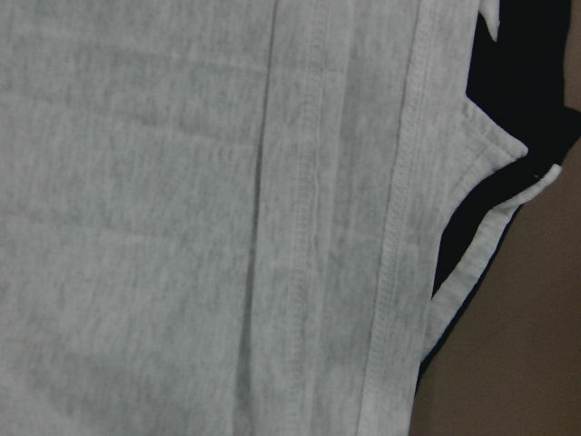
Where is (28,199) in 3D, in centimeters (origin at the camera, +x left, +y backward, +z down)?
(9.3, -14.8, -0.6)

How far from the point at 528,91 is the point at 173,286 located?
156 millimetres

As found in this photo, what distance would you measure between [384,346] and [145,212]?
10.5 cm

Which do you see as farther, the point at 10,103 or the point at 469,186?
the point at 469,186

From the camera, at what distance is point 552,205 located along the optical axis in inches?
6.79

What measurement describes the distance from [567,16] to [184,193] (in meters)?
0.16

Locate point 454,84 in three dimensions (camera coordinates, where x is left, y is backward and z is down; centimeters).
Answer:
(-6.2, -16.0, -5.0)

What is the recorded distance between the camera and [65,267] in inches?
5.99

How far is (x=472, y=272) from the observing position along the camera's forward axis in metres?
0.17

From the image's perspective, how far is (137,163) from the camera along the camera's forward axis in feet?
0.49

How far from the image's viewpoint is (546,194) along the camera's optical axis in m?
0.17

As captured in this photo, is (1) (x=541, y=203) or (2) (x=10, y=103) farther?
(1) (x=541, y=203)

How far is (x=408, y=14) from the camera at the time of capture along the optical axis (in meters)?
0.15

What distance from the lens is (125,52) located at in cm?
14.6

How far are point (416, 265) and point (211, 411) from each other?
9.8 cm

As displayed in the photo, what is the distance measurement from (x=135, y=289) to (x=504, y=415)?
0.536ft

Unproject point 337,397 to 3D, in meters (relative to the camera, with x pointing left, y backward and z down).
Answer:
(-0.018, -0.166, 0.071)

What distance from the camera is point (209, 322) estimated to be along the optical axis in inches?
6.27

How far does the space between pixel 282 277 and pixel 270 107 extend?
0.06 meters

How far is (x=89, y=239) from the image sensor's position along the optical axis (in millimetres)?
152
